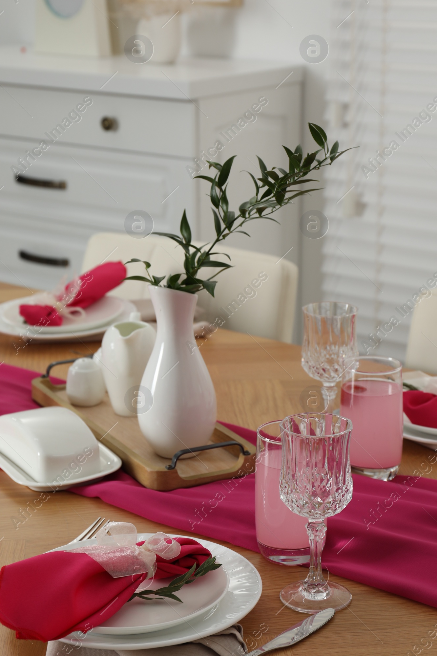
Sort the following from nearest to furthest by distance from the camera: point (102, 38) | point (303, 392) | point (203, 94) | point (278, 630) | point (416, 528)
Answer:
point (278, 630), point (416, 528), point (303, 392), point (203, 94), point (102, 38)

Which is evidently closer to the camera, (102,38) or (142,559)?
(142,559)

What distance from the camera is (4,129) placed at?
2.83 metres

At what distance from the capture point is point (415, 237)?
2620mm

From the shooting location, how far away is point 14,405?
124 cm

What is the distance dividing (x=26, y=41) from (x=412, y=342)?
2.40m

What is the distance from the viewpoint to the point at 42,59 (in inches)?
113

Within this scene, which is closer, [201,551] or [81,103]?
[201,551]

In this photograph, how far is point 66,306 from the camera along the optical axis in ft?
5.13

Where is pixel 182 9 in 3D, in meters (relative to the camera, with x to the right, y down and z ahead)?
(-0.12, -1.04, 2.73)

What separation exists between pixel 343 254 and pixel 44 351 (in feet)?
4.92

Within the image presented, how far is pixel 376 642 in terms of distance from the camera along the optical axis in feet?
2.37

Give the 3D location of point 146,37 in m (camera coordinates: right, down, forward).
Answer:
(-0.24, -0.95, 2.73)

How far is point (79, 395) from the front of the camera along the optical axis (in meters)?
1.19

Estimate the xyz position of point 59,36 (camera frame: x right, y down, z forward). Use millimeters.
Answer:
(-559, -1026, 2942)

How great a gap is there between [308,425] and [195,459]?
11.7 inches

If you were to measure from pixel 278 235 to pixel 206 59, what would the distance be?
67cm

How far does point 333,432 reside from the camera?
0.77 metres

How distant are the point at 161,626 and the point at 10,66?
2375 mm

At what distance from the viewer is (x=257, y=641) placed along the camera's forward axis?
2.38 feet

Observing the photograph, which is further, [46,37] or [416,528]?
[46,37]

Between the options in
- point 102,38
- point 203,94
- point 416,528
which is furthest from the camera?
point 102,38

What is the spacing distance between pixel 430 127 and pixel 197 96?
0.72 meters
